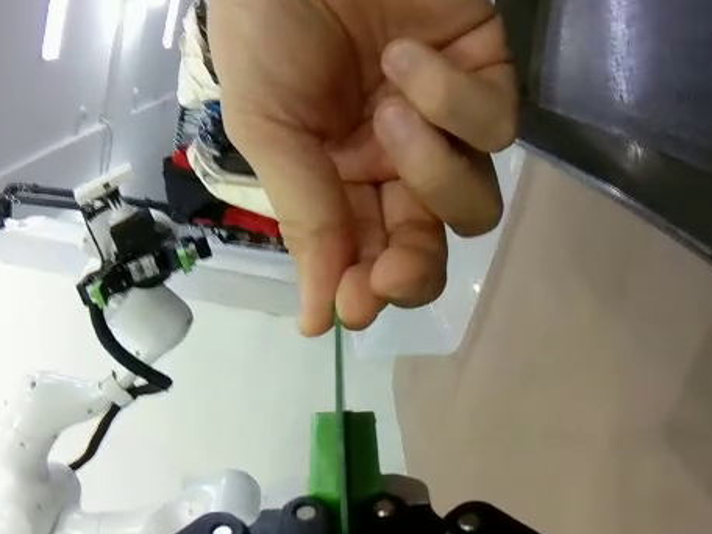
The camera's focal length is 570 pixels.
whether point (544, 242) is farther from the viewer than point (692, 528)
yes
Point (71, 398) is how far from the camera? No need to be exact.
29in
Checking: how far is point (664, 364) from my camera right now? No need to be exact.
10in
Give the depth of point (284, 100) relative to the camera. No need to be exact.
7in
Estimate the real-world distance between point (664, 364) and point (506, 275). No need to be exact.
9in
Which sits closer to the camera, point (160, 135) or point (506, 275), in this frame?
point (506, 275)
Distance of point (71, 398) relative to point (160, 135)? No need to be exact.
200in
